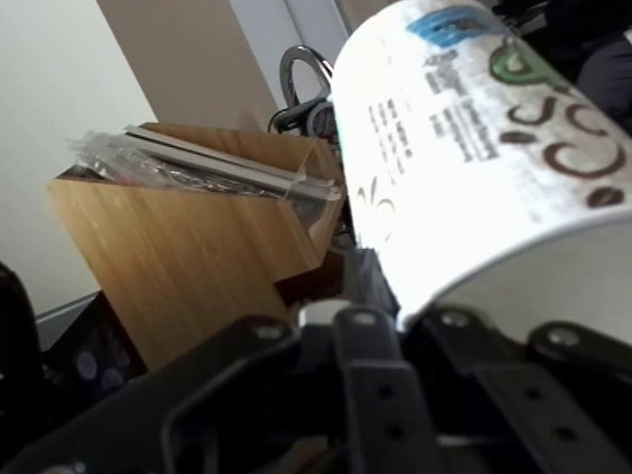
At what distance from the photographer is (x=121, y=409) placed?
9.7cm

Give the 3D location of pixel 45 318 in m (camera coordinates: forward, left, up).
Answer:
(0.429, 0.182, -0.055)

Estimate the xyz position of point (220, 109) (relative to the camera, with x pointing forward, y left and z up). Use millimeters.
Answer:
(1194, 177, 234)

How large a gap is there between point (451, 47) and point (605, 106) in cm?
195.3

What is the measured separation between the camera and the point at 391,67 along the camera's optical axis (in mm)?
189

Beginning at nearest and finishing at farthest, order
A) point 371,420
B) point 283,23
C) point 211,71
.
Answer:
point 371,420, point 211,71, point 283,23

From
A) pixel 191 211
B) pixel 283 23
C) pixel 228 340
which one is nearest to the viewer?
pixel 228 340

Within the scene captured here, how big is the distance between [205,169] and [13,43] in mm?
579

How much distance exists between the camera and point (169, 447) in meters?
0.09

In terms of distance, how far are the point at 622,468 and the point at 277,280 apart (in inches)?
15.92

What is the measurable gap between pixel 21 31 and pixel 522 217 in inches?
38.99

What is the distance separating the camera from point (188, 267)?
0.49 meters

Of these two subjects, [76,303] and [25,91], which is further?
[25,91]

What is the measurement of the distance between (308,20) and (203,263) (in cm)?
202.5

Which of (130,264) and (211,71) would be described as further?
(211,71)

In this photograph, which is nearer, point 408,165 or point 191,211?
point 408,165

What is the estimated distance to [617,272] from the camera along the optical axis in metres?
0.18

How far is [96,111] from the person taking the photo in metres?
0.97

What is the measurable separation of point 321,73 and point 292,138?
603 mm

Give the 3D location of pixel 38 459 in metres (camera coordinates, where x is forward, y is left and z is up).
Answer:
(0.086, 0.037, -0.030)

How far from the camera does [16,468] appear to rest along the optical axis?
3.34 inches

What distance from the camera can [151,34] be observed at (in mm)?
1028

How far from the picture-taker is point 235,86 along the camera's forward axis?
4.279 ft
